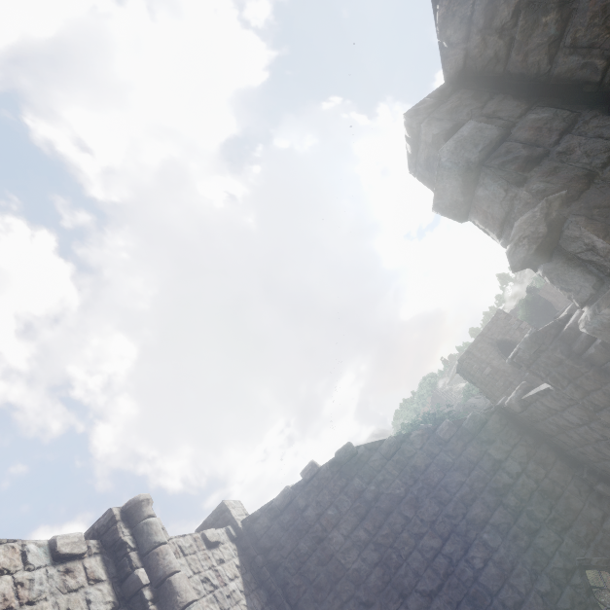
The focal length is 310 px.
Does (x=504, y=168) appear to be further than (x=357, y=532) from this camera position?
No

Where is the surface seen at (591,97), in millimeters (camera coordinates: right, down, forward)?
(2970, -2150, 3239)

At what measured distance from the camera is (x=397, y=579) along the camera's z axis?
8.49 meters

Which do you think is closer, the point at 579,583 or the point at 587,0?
the point at 587,0

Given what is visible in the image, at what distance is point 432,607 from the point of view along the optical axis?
802 centimetres

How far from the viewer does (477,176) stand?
10.8 ft

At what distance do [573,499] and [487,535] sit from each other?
2.52m

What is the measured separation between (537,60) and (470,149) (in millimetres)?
1235

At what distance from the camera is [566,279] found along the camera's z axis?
9.42 feet

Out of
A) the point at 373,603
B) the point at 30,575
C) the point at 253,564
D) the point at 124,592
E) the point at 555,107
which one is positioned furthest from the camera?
the point at 253,564

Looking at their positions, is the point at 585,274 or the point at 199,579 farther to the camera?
the point at 199,579

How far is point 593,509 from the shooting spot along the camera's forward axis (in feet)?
27.1

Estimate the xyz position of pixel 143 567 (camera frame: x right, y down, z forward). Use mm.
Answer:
(-3052, 4966, 5862)

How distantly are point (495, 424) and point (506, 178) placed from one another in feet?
31.0

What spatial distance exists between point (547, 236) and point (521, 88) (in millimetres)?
2149

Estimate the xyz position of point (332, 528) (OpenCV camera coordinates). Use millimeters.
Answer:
(834, 6861, 9503)

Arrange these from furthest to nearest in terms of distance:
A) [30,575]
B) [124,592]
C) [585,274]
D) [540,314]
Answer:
[540,314] → [124,592] → [30,575] → [585,274]

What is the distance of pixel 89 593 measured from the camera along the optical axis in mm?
5013

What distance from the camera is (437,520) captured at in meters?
8.92

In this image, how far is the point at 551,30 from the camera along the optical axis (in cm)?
311

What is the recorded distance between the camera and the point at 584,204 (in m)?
2.62

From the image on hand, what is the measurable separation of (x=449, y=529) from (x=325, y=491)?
12.1 feet

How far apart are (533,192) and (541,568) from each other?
1006 cm
